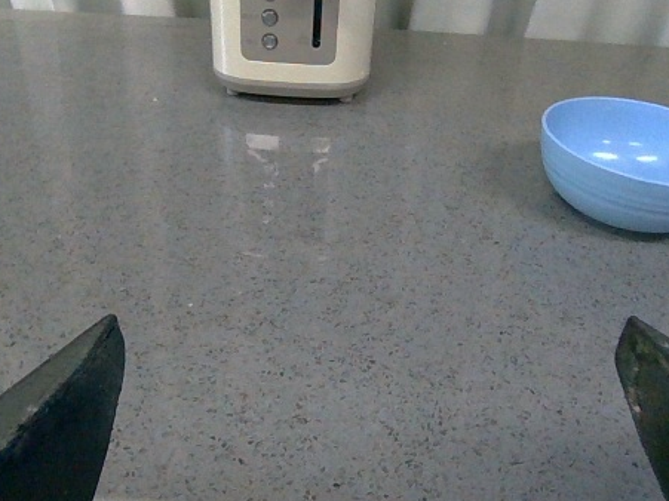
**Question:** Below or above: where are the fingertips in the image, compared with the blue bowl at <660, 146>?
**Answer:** below

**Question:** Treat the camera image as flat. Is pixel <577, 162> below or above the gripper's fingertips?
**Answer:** above

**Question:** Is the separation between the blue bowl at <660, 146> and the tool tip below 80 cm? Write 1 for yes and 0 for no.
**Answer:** 1

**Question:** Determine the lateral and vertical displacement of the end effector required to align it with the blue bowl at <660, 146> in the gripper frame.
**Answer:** 25.0 cm to the right; 10.4 cm down

